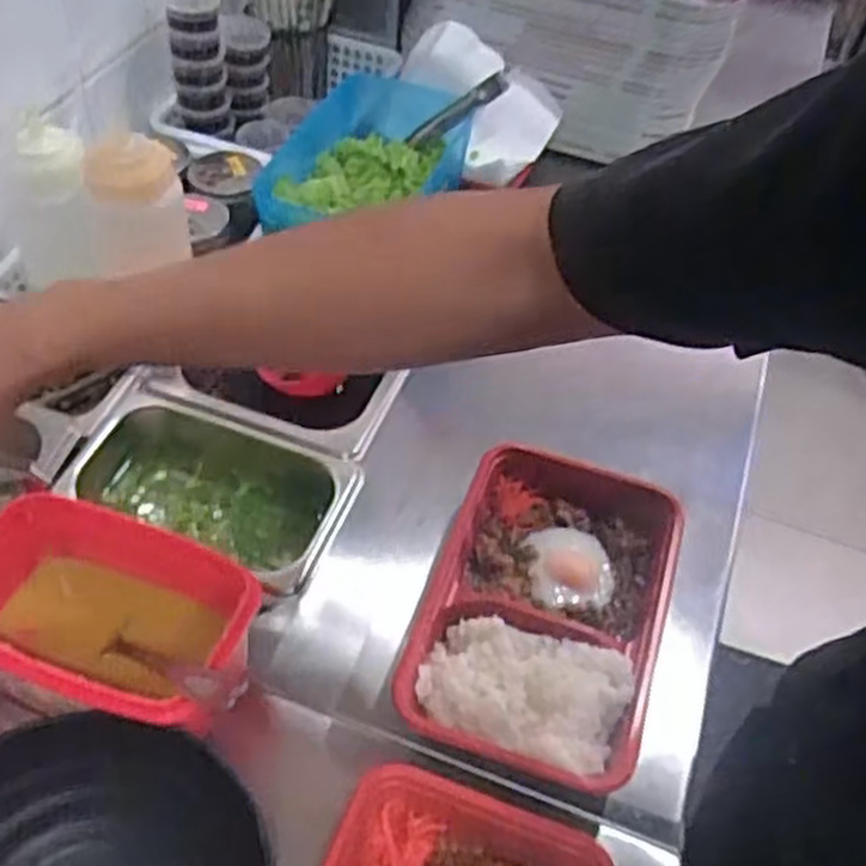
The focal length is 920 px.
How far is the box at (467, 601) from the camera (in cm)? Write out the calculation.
Opposite edges: (598, 467), (499, 763)
Physical span ≈ 20.0 cm
Apparent span = sqrt((598 - 499)^2 + (763 - 467)^2) = 312 px
Distance from the camera = focal length * physical span / apparent span = 920 * 20.0 / 312 = 59.0 cm
